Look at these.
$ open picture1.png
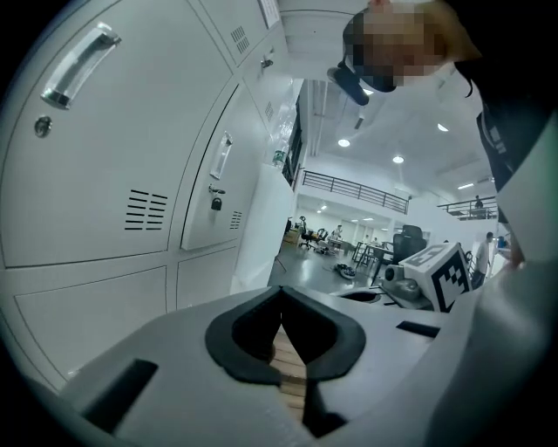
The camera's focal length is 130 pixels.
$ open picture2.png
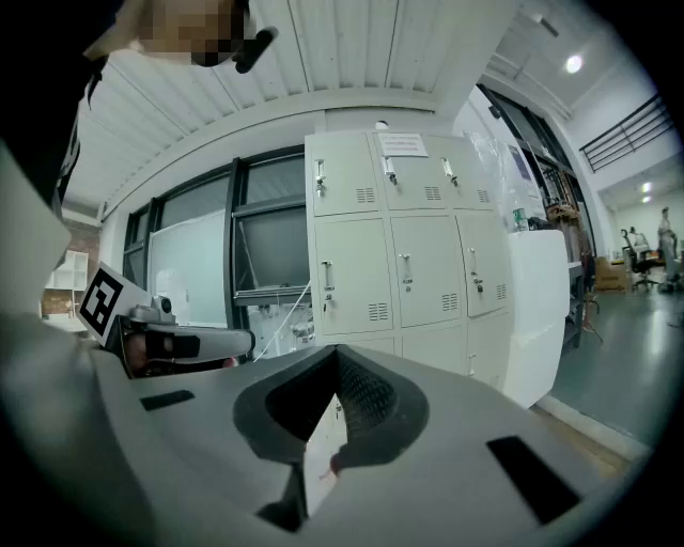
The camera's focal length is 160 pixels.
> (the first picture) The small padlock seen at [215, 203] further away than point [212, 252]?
No.
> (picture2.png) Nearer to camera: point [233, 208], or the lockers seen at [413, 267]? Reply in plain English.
The nearer one is the lockers seen at [413, 267].
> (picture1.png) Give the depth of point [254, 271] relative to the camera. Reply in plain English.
It's about 0.597 m away.
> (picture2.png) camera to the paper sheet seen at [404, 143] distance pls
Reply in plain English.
It's about 0.608 m away.
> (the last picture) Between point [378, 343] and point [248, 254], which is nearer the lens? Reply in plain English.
I'd say point [378, 343].
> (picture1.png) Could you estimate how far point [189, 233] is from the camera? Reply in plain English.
Depth: 0.246 m.
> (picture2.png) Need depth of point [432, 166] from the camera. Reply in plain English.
The depth is 0.596 m.
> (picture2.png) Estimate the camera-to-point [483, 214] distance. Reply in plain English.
Its depth is about 0.574 m.
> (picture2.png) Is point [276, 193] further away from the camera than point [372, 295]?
Yes.
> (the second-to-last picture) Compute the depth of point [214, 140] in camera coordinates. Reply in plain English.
0.242 m, roughly.
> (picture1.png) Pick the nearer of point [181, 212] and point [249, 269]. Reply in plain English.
Looks like point [181, 212].
